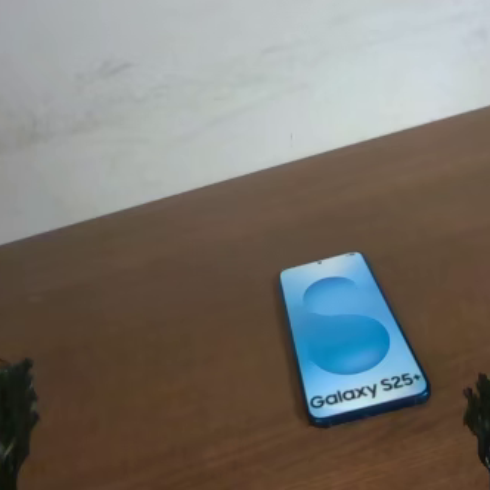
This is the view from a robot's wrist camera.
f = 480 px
end effector to the phone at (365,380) axial - 6.1 inches
the phone L/R of the fingertips - Right
